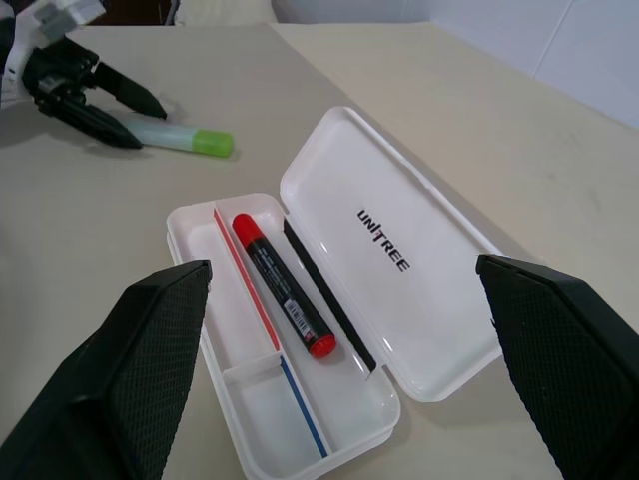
the surface at <485, 46> camera depth - 719 millimeters
camera range to the surface at <277, 244> - 302 millimeters
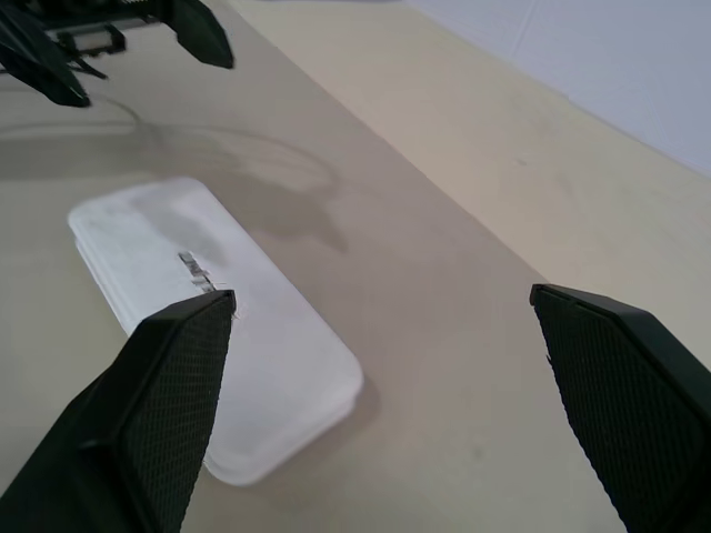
the surface at <300, 181> camera depth - 353 millimeters
camera range to the surface at <622, 515> - 69 millimeters
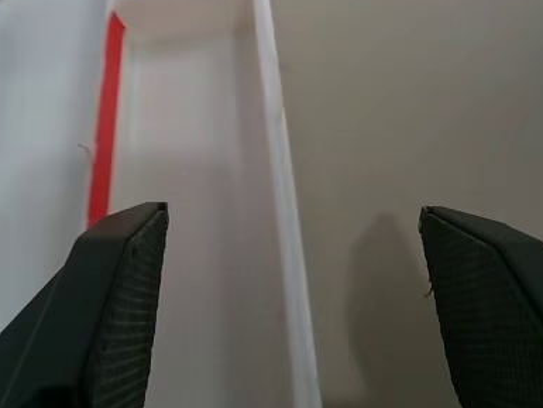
the surface at <144, 340> camera depth - 87 millimeters
camera range to the surface at <250, 144> - 131 millimeters
